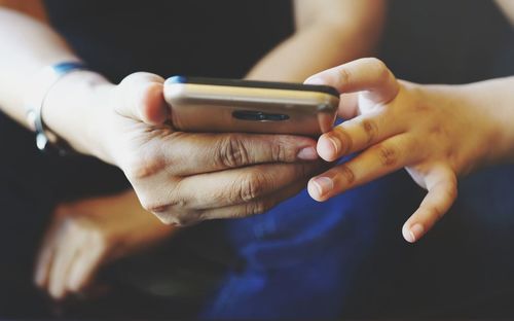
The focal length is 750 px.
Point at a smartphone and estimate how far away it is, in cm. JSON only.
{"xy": [249, 107], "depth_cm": 30.6}
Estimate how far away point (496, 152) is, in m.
0.413
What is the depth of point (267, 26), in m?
0.518
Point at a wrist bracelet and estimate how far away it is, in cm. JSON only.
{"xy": [38, 103], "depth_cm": 42.6}
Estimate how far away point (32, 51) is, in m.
0.443
